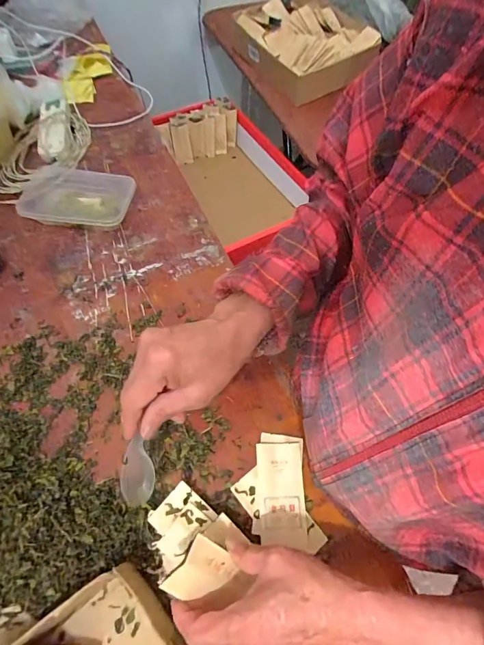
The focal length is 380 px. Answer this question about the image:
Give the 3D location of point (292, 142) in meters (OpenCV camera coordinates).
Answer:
(0.152, -0.546, 1.153)

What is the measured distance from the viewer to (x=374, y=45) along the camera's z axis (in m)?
0.913

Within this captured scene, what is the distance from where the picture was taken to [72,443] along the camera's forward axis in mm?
456

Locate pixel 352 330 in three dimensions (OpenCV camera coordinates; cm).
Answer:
(9.5, 0.7, 32.7)

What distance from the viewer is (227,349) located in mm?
327

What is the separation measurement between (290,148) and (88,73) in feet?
1.954

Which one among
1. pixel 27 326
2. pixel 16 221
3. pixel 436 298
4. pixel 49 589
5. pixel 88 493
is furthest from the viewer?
pixel 16 221

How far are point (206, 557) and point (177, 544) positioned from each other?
0.248ft

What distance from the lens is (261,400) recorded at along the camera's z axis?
0.498 meters

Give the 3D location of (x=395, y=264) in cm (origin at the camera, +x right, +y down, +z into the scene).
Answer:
(10.6, -4.0, 26.3)

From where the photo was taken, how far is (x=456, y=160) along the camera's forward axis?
22.4cm

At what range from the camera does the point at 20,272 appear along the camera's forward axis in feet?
1.879

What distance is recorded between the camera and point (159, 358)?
0.981 ft

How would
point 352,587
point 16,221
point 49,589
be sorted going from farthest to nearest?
1. point 16,221
2. point 49,589
3. point 352,587

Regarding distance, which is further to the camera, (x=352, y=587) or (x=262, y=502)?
(x=262, y=502)

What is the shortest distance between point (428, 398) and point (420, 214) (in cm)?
11.6

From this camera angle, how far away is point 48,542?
370mm

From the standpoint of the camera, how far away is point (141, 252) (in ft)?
1.974

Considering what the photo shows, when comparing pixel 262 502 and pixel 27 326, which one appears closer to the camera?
pixel 262 502

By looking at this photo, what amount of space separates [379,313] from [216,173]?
1020 millimetres

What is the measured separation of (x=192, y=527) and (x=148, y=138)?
2.196 feet

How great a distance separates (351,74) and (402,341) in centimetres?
93.7

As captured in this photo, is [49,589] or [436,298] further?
[49,589]
